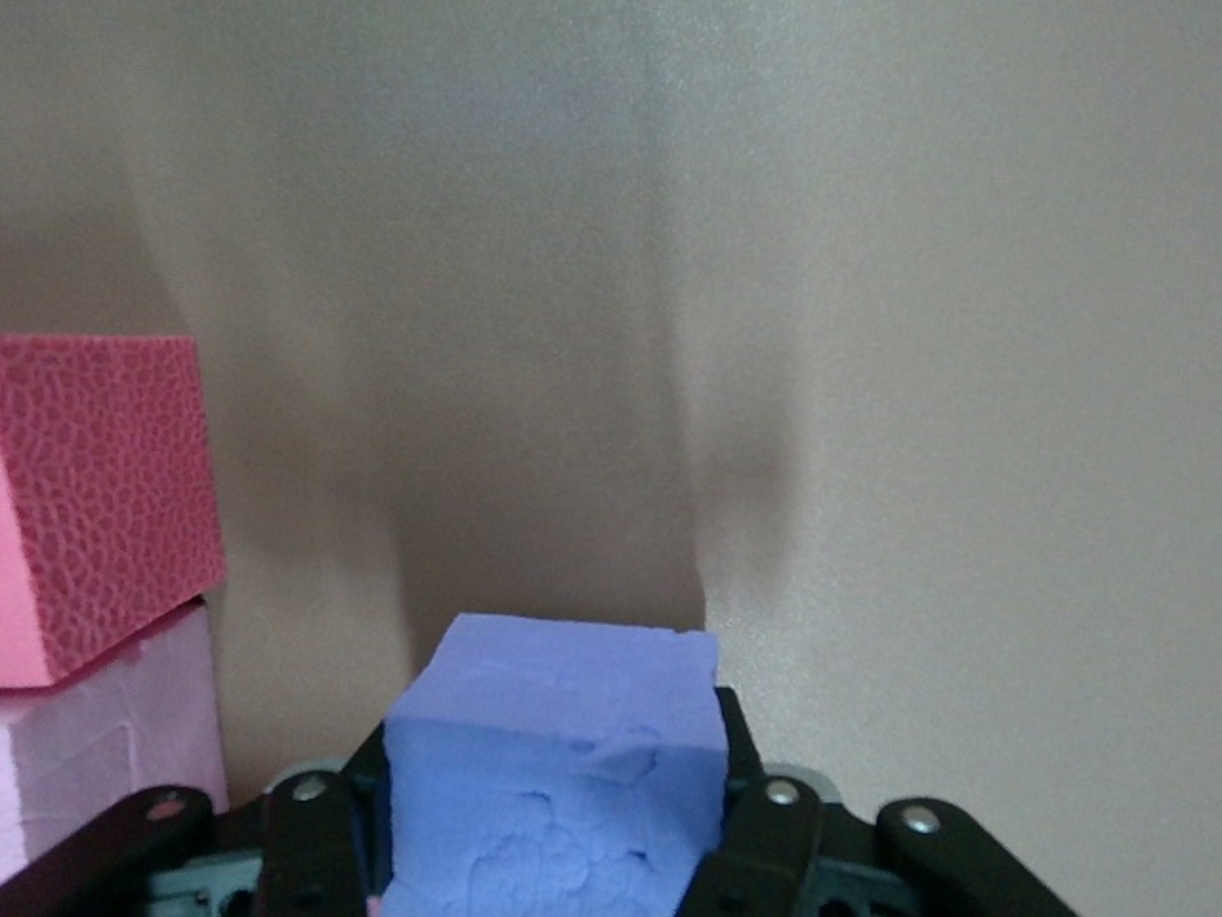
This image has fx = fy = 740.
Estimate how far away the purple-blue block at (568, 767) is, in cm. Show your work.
Actual size ≈ 5.5 cm
Endpoints: (389, 764), (725, 771)
Apparent size = √((725 - 389)² + (771 - 764)²) = 336 px
Distance = focal length × actual size / apparent size = 740 × 5.5 / 336 = 12.1 cm
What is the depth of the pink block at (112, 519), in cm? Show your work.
Actual size ≈ 6.1 cm
Endpoints: (112, 339), (112, 646)
Apparent size = 646 - 339 = 307 px
Distance = focal length × actual size / apparent size = 740 × 6.1 / 307 = 14.7 cm
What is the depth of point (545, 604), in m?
0.183
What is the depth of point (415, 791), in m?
0.120
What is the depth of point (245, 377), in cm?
17.5
